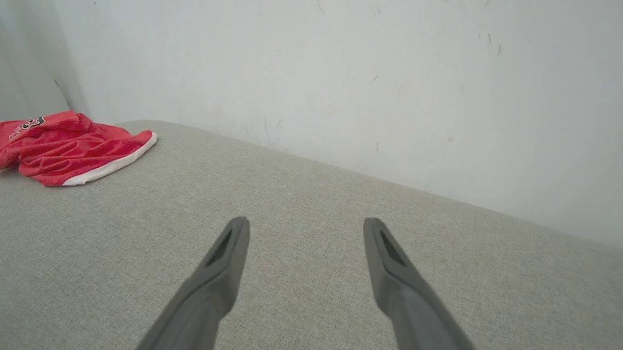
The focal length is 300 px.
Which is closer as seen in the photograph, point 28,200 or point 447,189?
point 28,200

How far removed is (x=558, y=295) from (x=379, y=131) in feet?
1.295

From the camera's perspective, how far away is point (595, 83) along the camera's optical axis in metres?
0.417

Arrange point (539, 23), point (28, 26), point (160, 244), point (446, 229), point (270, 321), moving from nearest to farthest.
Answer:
point (270, 321) → point (160, 244) → point (446, 229) → point (539, 23) → point (28, 26)

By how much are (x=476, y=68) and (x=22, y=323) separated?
0.626 meters

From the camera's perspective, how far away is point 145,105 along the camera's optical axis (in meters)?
0.885

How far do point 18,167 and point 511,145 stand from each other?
0.771m

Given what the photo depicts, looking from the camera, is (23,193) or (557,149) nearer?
(23,193)

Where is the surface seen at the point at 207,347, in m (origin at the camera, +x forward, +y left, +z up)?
(0.067, 0.025, -0.041)

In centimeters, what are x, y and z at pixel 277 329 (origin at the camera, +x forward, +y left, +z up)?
(21.8, 2.6, -11.9)

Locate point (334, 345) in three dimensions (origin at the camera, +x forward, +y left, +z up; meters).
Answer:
(0.208, -0.017, -0.127)

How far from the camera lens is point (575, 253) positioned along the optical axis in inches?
12.78

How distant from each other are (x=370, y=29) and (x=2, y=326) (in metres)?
0.595

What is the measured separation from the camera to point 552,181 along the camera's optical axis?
0.485 metres

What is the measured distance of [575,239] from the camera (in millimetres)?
352

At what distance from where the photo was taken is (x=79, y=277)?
256 millimetres

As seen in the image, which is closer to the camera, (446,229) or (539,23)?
(446,229)

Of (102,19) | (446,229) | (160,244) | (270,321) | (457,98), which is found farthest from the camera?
(102,19)

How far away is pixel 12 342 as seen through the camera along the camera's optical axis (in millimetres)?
208

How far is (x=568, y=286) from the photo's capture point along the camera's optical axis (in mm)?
278

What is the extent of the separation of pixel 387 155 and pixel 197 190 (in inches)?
14.84

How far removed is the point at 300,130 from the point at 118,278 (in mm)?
483

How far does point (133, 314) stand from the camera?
22.6 cm
